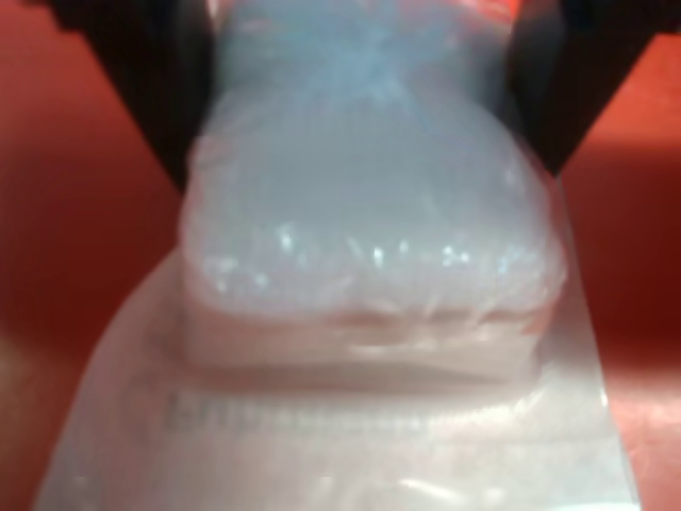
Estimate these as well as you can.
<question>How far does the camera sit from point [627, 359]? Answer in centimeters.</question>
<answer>~9.7 centimeters.</answer>
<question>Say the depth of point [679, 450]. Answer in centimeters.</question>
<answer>~9.1 centimeters.</answer>
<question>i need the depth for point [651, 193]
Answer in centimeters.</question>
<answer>~10.9 centimeters.</answer>
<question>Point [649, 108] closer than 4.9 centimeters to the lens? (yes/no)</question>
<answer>No.</answer>
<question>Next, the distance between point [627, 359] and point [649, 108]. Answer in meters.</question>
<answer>~0.047 meters.</answer>
